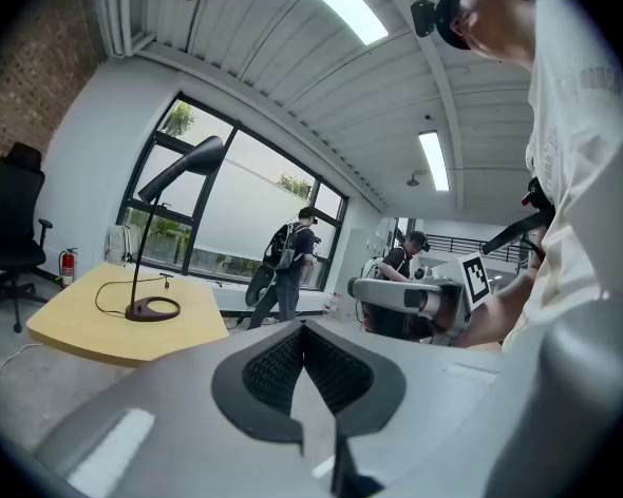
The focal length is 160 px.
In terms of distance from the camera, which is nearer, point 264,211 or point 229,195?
point 229,195

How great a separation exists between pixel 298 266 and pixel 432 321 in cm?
144.0

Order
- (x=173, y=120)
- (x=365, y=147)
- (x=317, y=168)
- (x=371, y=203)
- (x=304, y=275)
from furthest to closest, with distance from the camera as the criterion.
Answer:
(x=371, y=203), (x=304, y=275), (x=317, y=168), (x=365, y=147), (x=173, y=120)

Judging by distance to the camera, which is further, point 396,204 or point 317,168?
point 396,204

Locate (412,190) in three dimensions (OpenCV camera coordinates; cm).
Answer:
(209.6, -118.9, 289.3)

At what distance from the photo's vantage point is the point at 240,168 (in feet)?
6.400

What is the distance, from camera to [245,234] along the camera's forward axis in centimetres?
219.0

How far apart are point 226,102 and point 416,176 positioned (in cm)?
316.3

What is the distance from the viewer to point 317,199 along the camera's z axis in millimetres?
3039

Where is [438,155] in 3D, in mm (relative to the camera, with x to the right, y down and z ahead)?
(1489, -1059, 1410)

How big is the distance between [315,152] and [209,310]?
260.9 centimetres

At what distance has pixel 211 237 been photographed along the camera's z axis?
1878mm

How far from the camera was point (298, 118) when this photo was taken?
75.06 inches

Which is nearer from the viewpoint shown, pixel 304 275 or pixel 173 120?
pixel 173 120

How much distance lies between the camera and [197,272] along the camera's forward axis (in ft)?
5.975

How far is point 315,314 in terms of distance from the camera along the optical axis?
3.073 m

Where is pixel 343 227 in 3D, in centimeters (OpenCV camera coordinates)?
(72.0, -48.0, 350.1)

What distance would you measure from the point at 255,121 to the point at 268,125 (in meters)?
0.198

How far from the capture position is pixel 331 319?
10.003 feet

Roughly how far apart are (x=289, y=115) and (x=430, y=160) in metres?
1.958

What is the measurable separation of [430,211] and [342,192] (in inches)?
91.07

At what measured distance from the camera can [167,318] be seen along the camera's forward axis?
380 millimetres

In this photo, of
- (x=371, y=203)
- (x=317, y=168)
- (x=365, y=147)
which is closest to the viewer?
(x=365, y=147)
